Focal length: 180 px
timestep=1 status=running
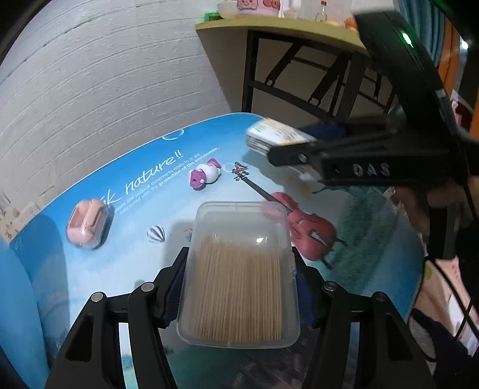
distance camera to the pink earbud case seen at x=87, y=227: 11.3 centimeters
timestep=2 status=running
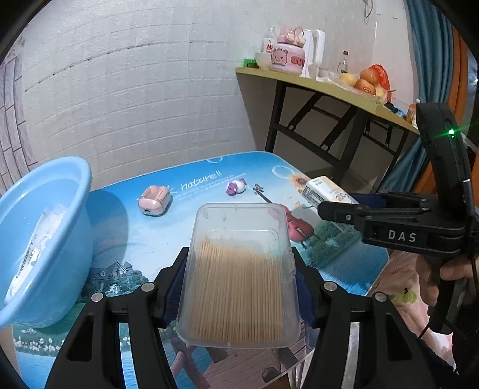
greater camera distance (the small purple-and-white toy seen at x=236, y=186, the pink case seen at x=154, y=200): the small purple-and-white toy
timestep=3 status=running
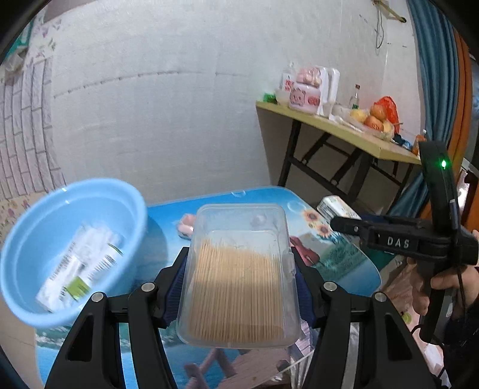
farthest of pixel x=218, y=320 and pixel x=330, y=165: pixel x=330, y=165
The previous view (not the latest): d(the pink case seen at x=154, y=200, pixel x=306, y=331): 23.5 centimeters
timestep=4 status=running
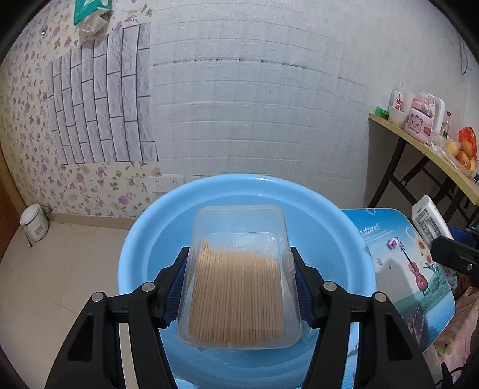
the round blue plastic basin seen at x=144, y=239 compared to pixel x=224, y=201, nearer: the round blue plastic basin seen at x=144, y=239
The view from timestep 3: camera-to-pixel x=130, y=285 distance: 18.4 centimeters
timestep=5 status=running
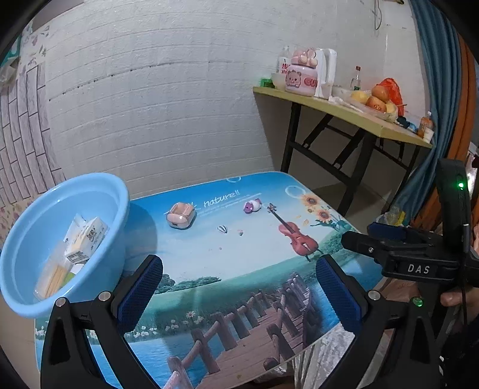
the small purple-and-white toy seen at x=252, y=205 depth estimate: 32.1 centimeters
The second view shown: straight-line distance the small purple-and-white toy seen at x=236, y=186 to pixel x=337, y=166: 43.1 centimeters
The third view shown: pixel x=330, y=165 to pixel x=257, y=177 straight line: 42.9 centimeters
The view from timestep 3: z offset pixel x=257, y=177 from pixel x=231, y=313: 90.3 centimeters
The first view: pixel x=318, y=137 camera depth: 16.6 centimeters
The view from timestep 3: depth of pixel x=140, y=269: 22.9 centimeters
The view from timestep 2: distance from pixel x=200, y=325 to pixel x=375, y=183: 167.8 centimeters
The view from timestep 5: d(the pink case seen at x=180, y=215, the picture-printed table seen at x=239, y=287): 14.1 centimeters
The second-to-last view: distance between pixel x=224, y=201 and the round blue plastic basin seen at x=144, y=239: 12.5 centimeters
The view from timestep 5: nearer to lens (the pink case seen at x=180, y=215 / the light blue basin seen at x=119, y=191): the light blue basin
